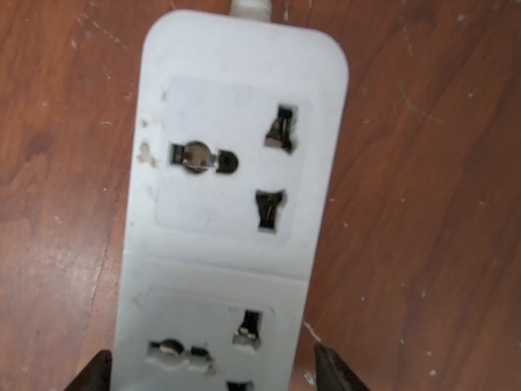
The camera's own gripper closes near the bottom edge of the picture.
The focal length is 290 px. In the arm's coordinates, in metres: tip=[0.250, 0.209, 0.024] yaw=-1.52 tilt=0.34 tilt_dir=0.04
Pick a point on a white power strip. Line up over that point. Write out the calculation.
White power strip: at (244, 84)
Spot straight below the gripper: (222, 369)
Gap right in the picture ≈ 0.004 m
Gap up in the picture ≈ 0.080 m
Picture right, in the arm's axes = (cos(yaw), sin(yaw)) = (cos(-1.52), sin(-1.52)) = (0.051, -0.999)
Picture up, in the arm's axes = (-sin(yaw), cos(yaw)) = (0.999, 0.051)
Move = gap right * picture right + gap up * picture up = 0.004 * (0.051, -0.999) + 0.080 * (0.999, 0.051) = (0.080, 0.000) m
New position = tip + move = (0.250, 0.209) + (0.080, 0.000) = (0.330, 0.209) m
Length of the move = sqrt(0.080^2 + 0.000^2) = 0.080 m
Lined up already (within 0.02 m)? 0.080 >= 0.02, so no
